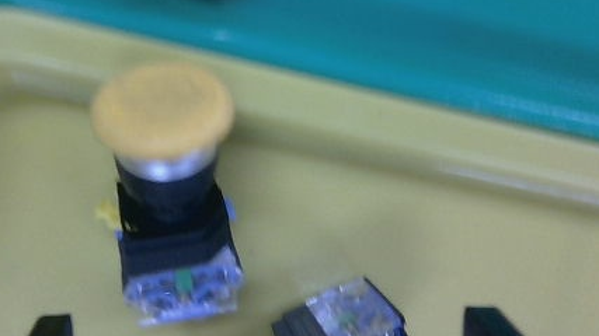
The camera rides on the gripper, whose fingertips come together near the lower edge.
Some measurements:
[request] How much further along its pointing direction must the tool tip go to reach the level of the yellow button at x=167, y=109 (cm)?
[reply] 1.7
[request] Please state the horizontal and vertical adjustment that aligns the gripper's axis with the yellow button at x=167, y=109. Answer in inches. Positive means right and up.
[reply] [-1.0, 2.0]
